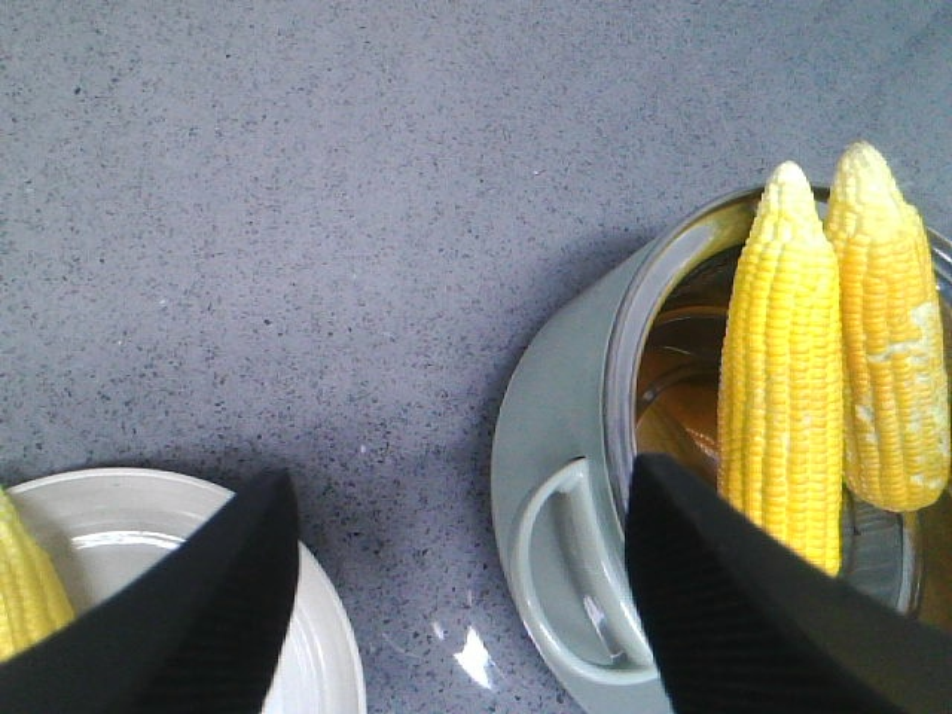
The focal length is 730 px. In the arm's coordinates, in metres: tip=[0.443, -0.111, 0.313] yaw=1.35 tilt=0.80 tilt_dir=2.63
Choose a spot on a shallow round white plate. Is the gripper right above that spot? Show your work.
Shallow round white plate: at (104, 524)
Where the gripper would land: (295, 582)
Error right in the picture ≈ -0.079 m
Error up in the picture ≈ 0.020 m
Picture right, in the arm's axes = (cos(yaw), sin(yaw)) = (cos(1.35), sin(1.35)) = (0.219, 0.976)
Picture up, in the arm's axes = (-sin(yaw), cos(yaw)) = (-0.976, 0.219)
Move = error right · picture right + error up · picture up = -0.079 · (0.219, 0.976) + 0.020 · (-0.976, 0.219) = (-0.037, -0.073) m
New position = tip + move = (0.443, -0.111) + (-0.037, -0.073) = (0.406, -0.184) m
Distance to move = √((-0.037)² + (-0.073)²) = 0.082 m
Lined up (within 0.02 m)? 0.082 ≥ 0.02, so no
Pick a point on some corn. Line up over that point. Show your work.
Corn: at (897, 390)
Where the gripper would land: (295, 582)
Error right in the picture ≈ 0.233 m
Error up in the picture ≈ 0.076 m
Picture right, in the arm's axes = (cos(yaw), sin(yaw)) = (cos(1.35), sin(1.35)) = (0.219, 0.976)
Picture up, in the arm's axes = (-sin(yaw), cos(yaw)) = (-0.976, 0.219)
Move = error right · picture right + error up · picture up = 0.233 · (0.219, 0.976) + 0.076 · (-0.976, 0.219) = (-0.023, 0.244) m
New position = tip + move = (0.443, -0.111) + (-0.023, 0.244) = (0.420, 0.133) m
Distance to move = √((-0.023)² + 0.244²) = 0.245 m
Lined up already (within 0.02 m)? 0.245 ≥ 0.02, so no
